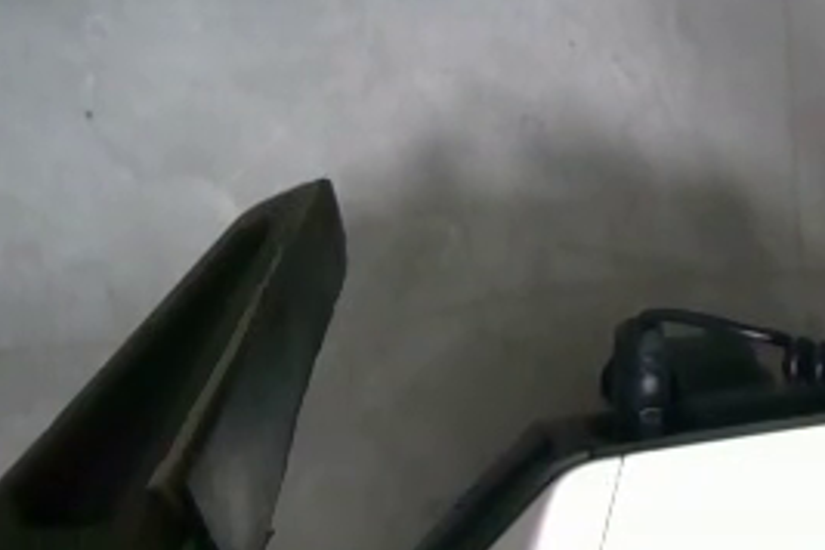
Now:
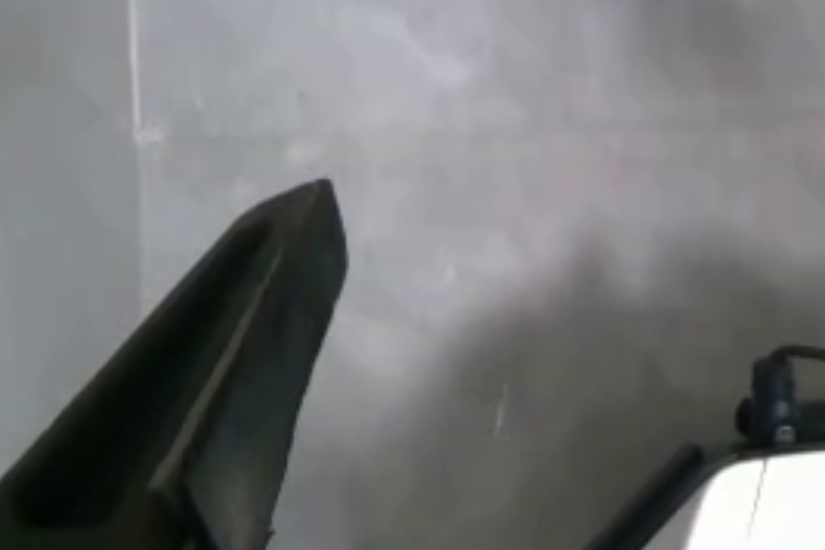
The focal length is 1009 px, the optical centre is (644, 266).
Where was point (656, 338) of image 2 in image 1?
hidden
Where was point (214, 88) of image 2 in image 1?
[1, 287]
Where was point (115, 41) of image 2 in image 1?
out of view
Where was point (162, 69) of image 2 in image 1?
out of view
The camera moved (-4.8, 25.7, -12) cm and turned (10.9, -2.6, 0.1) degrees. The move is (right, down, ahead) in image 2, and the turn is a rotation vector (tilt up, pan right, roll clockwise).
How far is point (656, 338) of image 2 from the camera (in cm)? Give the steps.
In image 1: hidden, so can't triangulate
Depth ≈ 77.3 cm
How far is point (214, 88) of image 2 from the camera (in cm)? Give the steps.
In image 1: (1, 287)
Lens distortion: small
With the camera's turn undone = (1, 287) rotated by (-10.9, 2.6, -0.1) degrees = (51, 480)
Disparity in y = 480 - 88 = 392 px
Pixels from centre = 480 - 266 = 214 px
Depth = (focal length × move down - pixels from centre × move ahead) / disparity = (1009 × 25.7 - 214 × (-12)) / 392 = (25931.3 - (-2568)) / 392 = 28499.3 / 392 = 72.7 cm
